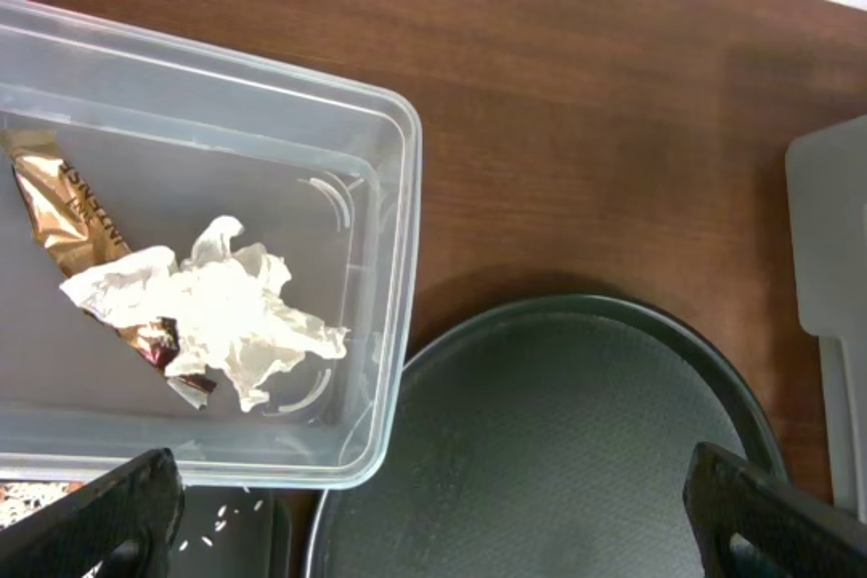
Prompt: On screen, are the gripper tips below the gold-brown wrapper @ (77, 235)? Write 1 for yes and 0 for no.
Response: 1.

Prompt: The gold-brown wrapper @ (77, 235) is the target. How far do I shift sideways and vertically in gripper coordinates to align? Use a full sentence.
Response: The alignment correction needed for the gold-brown wrapper @ (77, 235) in the tool frame is 19.5 cm left and 2.4 cm down.

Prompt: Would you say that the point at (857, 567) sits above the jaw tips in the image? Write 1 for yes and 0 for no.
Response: 0.

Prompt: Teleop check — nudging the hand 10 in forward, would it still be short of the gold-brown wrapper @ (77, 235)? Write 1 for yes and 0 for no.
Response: 0

